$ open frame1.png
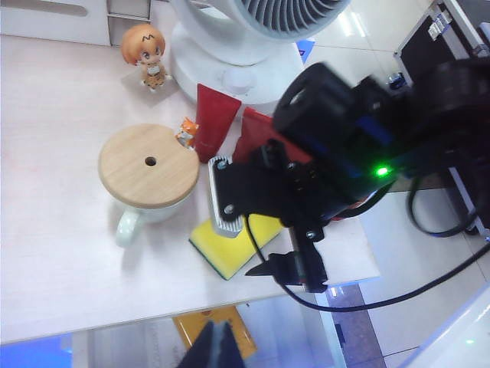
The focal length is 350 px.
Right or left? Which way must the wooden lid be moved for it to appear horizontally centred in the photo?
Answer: Right.
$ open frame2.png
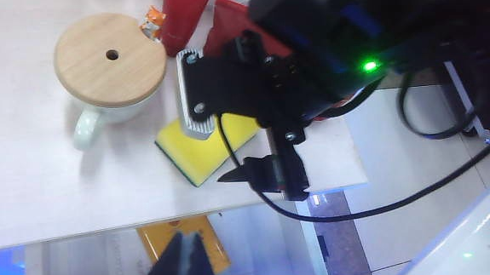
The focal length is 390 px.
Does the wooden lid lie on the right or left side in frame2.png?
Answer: Left.
